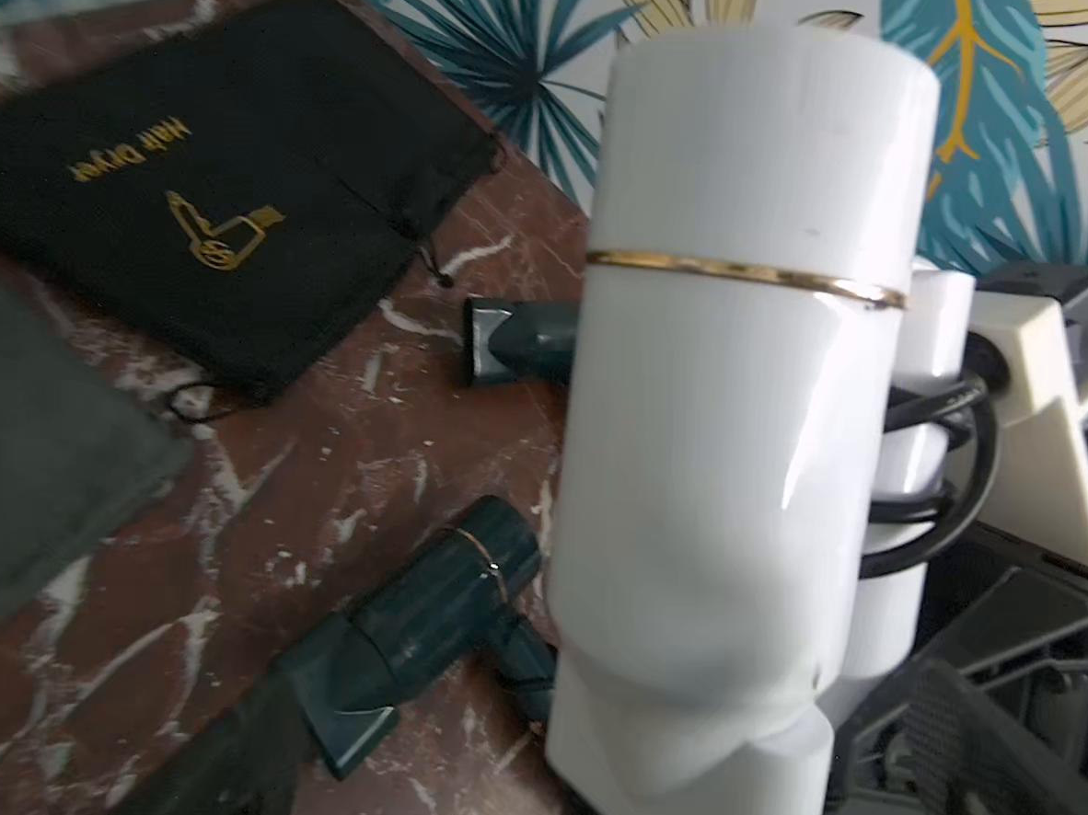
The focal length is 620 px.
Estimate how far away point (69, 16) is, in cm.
47.3
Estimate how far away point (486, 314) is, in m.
0.51
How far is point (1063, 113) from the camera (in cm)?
59.0
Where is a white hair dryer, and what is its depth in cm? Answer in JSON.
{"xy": [735, 412], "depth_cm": 10.2}
